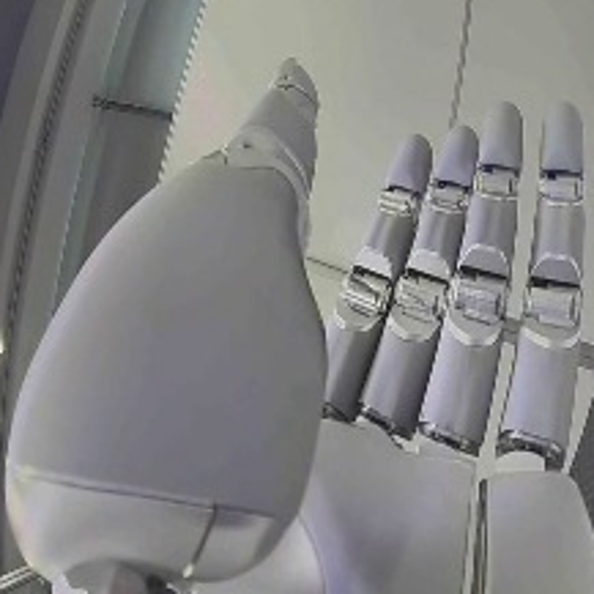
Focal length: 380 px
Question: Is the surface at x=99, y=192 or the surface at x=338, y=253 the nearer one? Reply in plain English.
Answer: Weighing the surface at x=99, y=192 against the surface at x=338, y=253 for camera distance, the nearer is the surface at x=338, y=253.

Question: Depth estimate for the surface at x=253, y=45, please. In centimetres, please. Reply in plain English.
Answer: The picture puts the surface at x=253, y=45 at a depth of 103.4 cm.

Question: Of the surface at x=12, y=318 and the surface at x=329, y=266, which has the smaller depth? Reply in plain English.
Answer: Weighing the surface at x=12, y=318 against the surface at x=329, y=266 for camera distance, the nearer is the surface at x=329, y=266.

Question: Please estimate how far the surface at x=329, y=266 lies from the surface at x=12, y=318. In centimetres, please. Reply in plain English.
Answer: The distance from the surface at x=329, y=266 to the surface at x=12, y=318 is 165.1 cm.

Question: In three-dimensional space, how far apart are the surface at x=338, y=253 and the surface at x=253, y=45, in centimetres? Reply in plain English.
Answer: The straight-line distance between the surface at x=338, y=253 and the surface at x=253, y=45 is 58.7 cm.

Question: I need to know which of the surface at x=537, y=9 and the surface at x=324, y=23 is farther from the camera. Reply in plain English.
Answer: For the surface at x=537, y=9 versus the surface at x=324, y=23, the deeper object is the surface at x=324, y=23.

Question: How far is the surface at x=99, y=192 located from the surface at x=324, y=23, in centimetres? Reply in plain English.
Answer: Taking depth into account, the surface at x=99, y=192 and the surface at x=324, y=23 are 133.7 cm apart.

